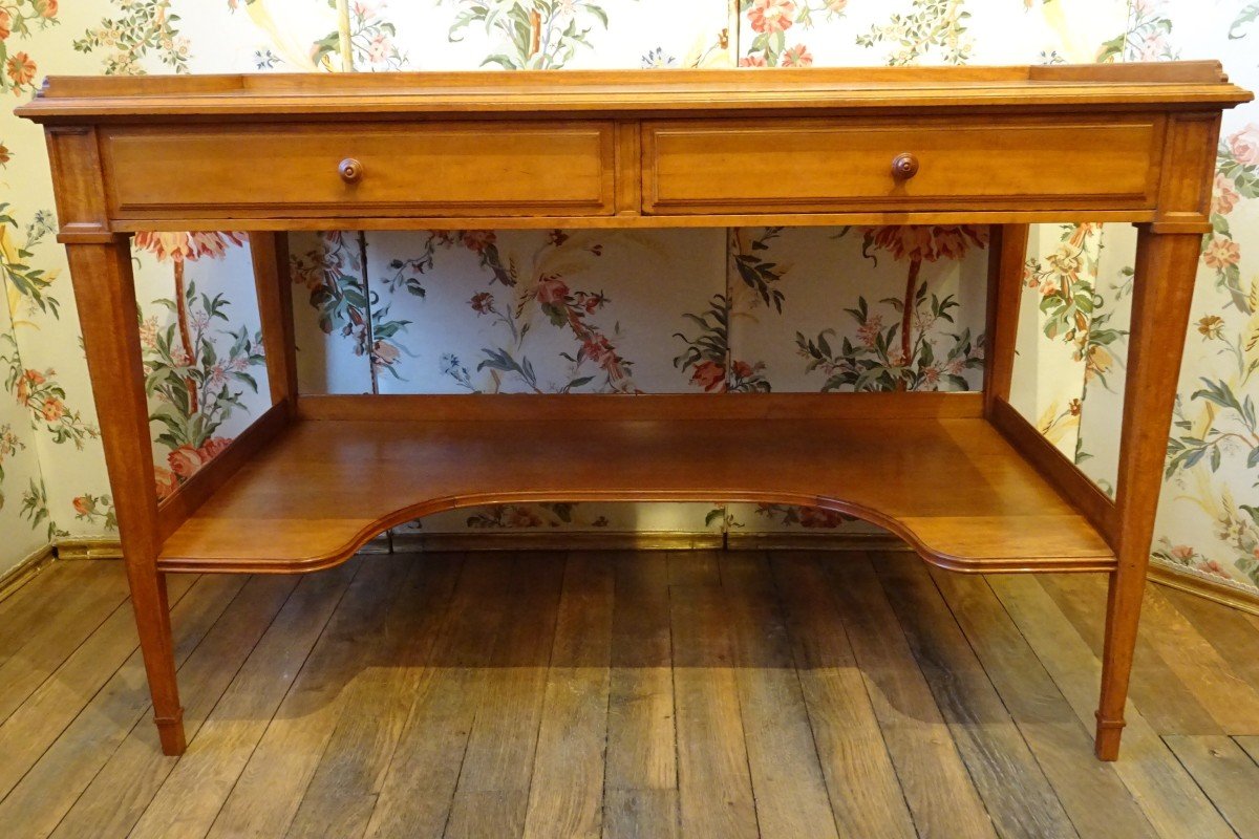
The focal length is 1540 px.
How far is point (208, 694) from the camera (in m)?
1.951
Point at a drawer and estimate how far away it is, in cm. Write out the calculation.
Pixel: (921, 158)
Endpoints: (646, 166), (1156, 163)
Size in the image = sqrt((1156 - 646)^2 + (166 - 163)^2) = 510 px
Real size ≈ 54.1 cm
Depth = focal length * real size / size in the image = 1540 * 54.1 / 510 = 163.4 cm
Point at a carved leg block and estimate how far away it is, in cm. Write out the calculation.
Pixel: (1145, 452)
Endpoints: (1107, 757), (1171, 233)
Size in the image = sqrt((1171 - 1107)^2 + (757 - 233)^2) = 528 px
Real size ≈ 58.0 cm
Depth = focal length * real size / size in the image = 1540 * 58.0 / 528 = 169.2 cm
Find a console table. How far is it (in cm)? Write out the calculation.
Pixel: (635, 176)
Endpoints: (80, 300), (1190, 291)
Size in the image = sqrt((1190 - 80)^2 + (300 - 291)^2) = 1110 px
Real size ≈ 119.9 cm
Depth = focal length * real size / size in the image = 1540 * 119.9 / 1110 = 166.3 cm
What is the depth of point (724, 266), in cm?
219.2
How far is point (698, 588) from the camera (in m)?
2.206
